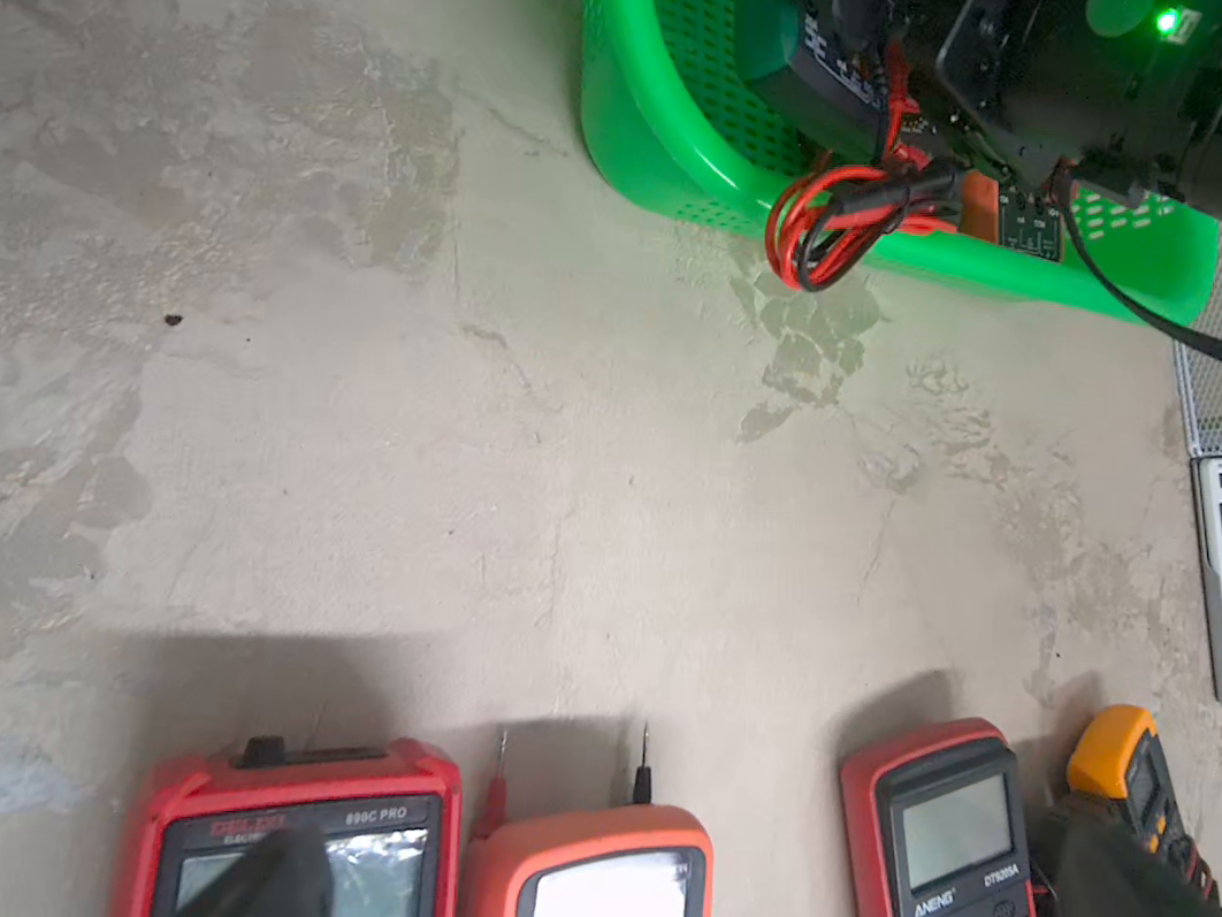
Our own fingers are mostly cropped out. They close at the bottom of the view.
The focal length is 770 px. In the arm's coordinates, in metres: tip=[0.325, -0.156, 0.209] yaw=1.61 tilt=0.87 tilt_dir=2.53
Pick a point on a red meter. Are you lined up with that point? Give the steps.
Red meter: at (371, 800)
Going straight down, the gripper lands at: (354, 692)
Offset right in the image ≈ -0.004 m
Offset up in the image ≈ -0.021 m
Image right, in the arm's axes = (cos(yaw), sin(yaw)) = (cos(1.61), sin(1.61)) = (-0.039, 0.999)
Image up, in the arm's axes = (-sin(yaw), cos(yaw)) = (-0.999, -0.039)
Move = offset right * image right + offset up * image up = -0.004 * (-0.039, 0.999) + (-0.021) * (-0.999, -0.039) = (0.021, -0.003) m
Target = tip + move = (0.325, -0.156) + (0.021, -0.003) = (0.346, -0.159) m
Distance to move = sqrt(0.021^2 + (-0.003)^2) = 0.021 m
Lined up (within 0.02 m)? 0.021 >= 0.02, so no
